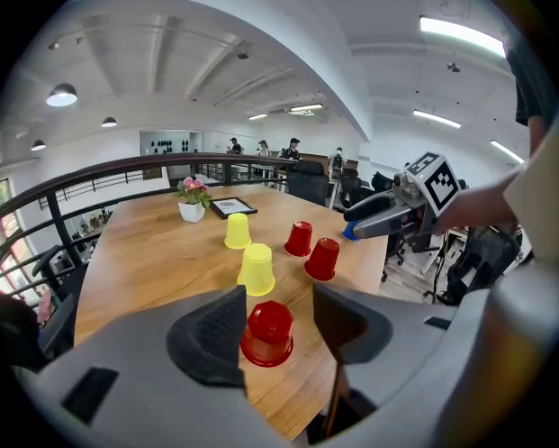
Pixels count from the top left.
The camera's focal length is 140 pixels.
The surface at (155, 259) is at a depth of 10 inches.
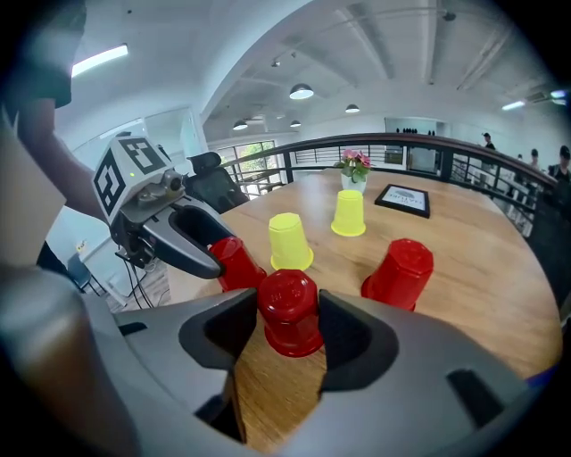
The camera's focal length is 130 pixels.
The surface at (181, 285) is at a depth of 8 inches.
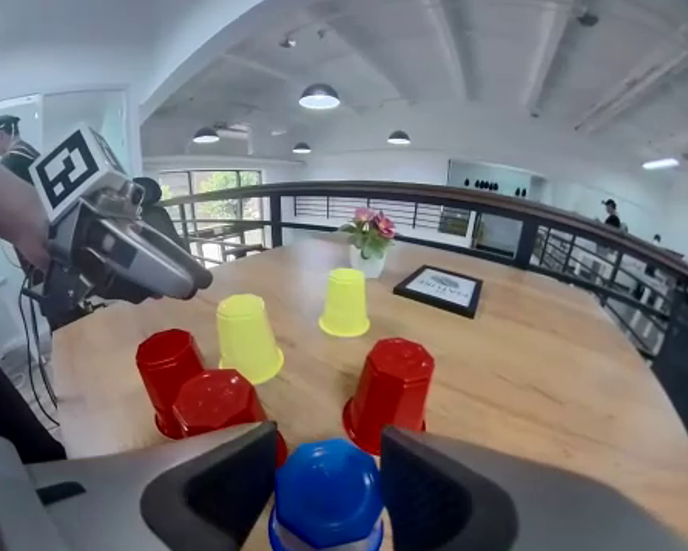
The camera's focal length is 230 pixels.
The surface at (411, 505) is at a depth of 2 inches.
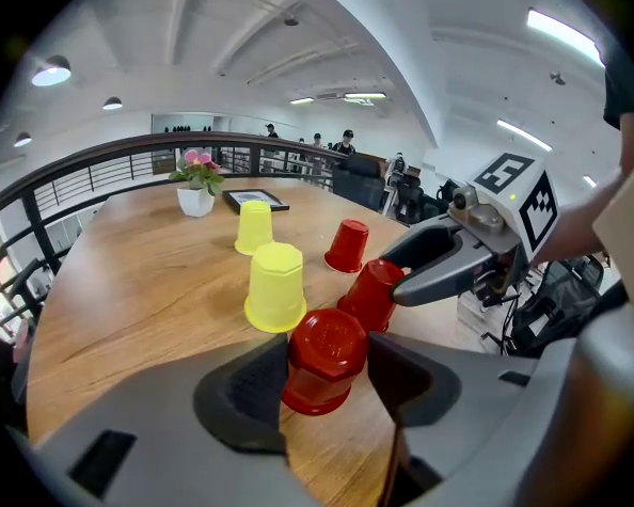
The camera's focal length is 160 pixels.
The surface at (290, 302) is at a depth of 6 inches.
